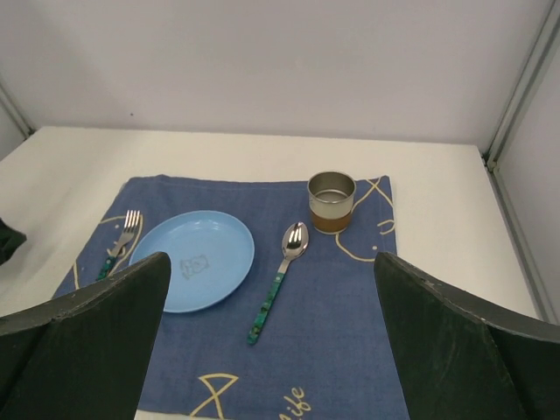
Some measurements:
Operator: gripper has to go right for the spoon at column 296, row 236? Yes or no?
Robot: Yes.
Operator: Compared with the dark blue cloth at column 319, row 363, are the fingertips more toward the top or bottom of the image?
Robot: The fingertips are closer to the top edge than the dark blue cloth at column 319, row 363.
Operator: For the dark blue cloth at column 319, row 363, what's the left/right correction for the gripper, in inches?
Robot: It's 2 in right.
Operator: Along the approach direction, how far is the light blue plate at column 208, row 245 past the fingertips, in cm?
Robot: About 25 cm along the axis.
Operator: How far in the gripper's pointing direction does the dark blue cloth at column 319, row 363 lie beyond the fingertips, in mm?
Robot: The dark blue cloth at column 319, row 363: 51 mm.
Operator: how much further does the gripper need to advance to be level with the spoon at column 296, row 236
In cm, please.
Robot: About 25 cm along the axis.
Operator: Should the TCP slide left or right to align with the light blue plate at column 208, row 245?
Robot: Easy: left.
